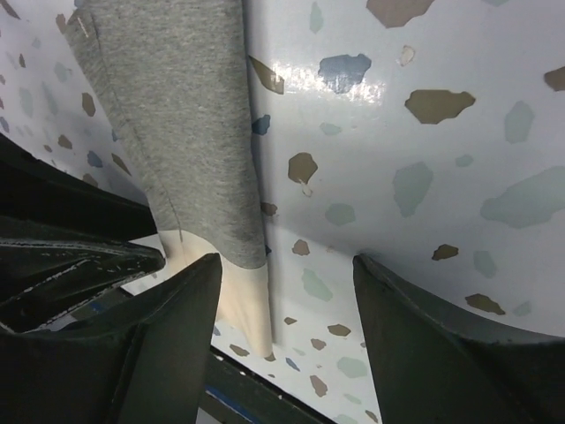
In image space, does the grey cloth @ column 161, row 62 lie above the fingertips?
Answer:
yes
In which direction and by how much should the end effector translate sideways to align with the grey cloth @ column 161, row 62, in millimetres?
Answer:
52 mm to the left
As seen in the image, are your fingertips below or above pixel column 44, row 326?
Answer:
above
